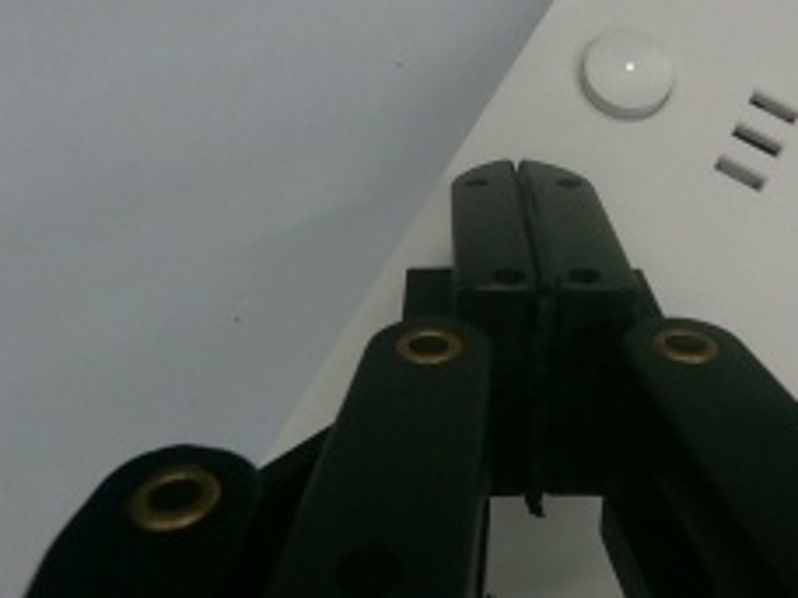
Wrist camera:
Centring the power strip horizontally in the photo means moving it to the left.
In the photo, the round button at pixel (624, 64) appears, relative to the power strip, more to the left.
